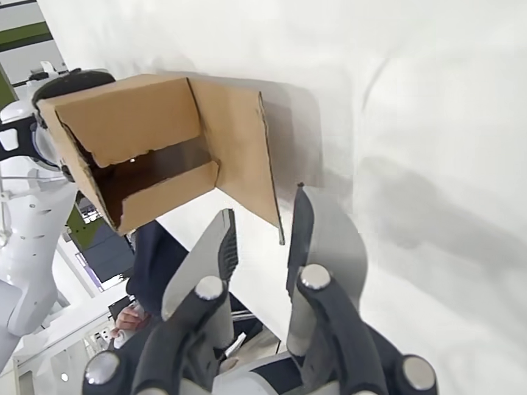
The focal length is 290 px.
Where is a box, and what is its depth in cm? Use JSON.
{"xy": [146, 143], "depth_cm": 16.2}
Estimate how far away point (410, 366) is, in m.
0.065
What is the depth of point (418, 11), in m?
0.073
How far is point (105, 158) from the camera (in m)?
0.149
